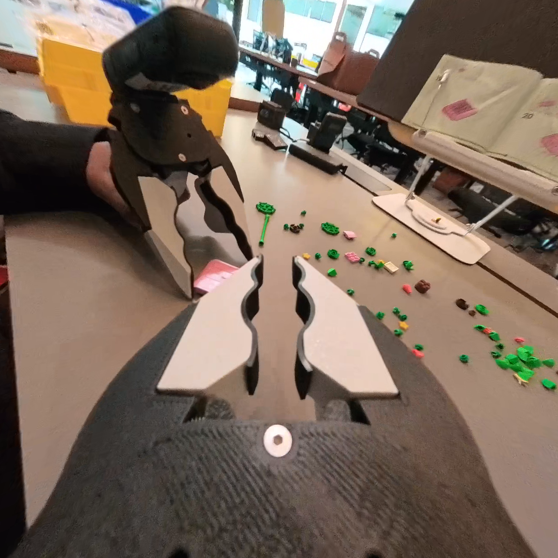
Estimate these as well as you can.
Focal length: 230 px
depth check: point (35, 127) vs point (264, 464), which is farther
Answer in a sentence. Between point (35, 127) and point (264, 464), the object deeper in the scene is point (35, 127).
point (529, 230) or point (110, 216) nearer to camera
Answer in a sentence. Between point (529, 230) and point (110, 216), the one closer to the camera is point (110, 216).
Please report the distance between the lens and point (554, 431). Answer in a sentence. The camera's distance to point (554, 431) comes out to 21 cm.
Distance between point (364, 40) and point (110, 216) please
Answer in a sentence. The Euclidean distance from point (364, 40) to point (110, 216) measures 697 cm.
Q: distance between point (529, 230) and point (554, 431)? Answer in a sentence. Point (529, 230) and point (554, 431) are 224 cm apart.
